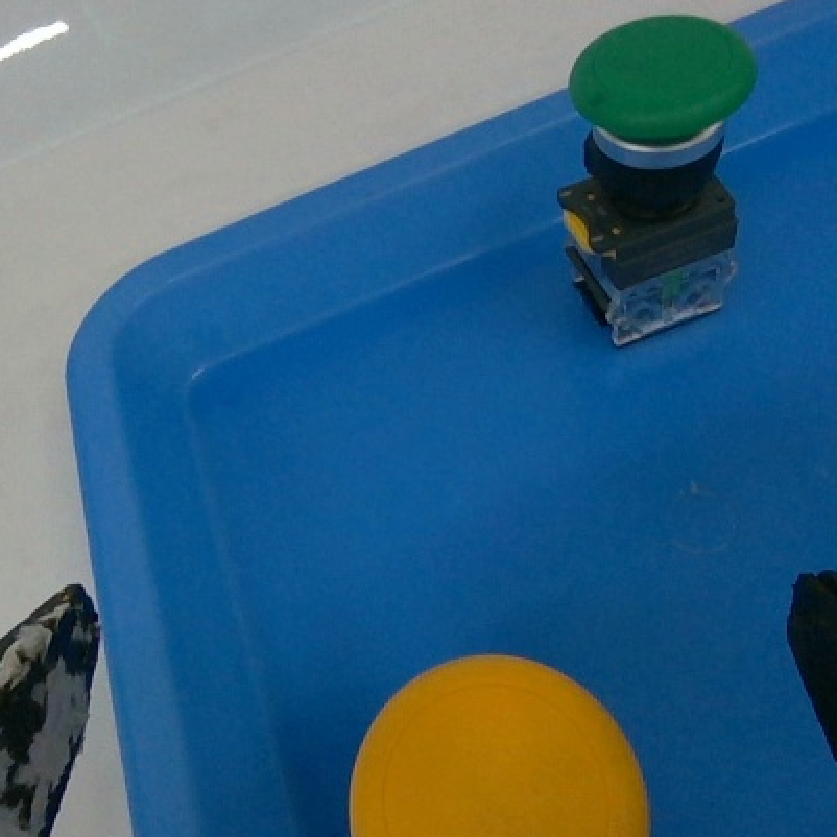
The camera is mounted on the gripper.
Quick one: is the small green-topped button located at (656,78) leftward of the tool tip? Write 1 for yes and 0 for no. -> 0
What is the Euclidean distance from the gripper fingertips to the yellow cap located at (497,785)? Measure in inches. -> I'd put it at 1.0in.
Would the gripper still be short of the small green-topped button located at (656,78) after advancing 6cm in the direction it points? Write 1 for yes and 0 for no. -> 1
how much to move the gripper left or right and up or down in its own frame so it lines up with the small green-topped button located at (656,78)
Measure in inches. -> Move the gripper 2.1in to the right and 1.7in up.
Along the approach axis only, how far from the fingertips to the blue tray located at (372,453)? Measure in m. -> Around 0.122m to go.
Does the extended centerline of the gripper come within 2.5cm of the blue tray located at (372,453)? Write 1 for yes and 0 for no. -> 0
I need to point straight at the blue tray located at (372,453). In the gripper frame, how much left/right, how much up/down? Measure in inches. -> The sideways and vertical offset from the gripper's axis to the blue tray located at (372,453) is 0.3in to the left and 2.2in down.
